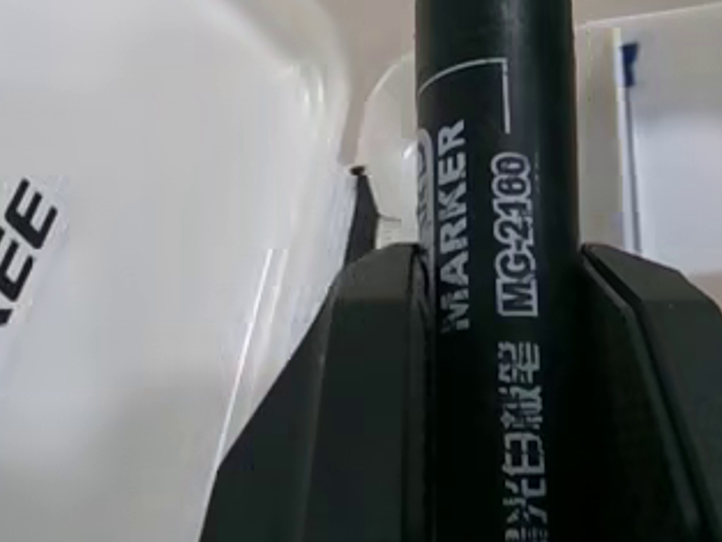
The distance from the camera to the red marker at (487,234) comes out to 87 mm.
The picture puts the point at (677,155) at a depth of 178 mm.
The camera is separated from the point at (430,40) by 99 mm.
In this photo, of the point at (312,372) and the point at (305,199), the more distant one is the point at (305,199).
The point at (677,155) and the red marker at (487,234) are 106 mm apart.
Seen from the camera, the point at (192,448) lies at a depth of 141 mm.
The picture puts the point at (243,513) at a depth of 65 mm.
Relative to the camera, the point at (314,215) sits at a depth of 181 mm.
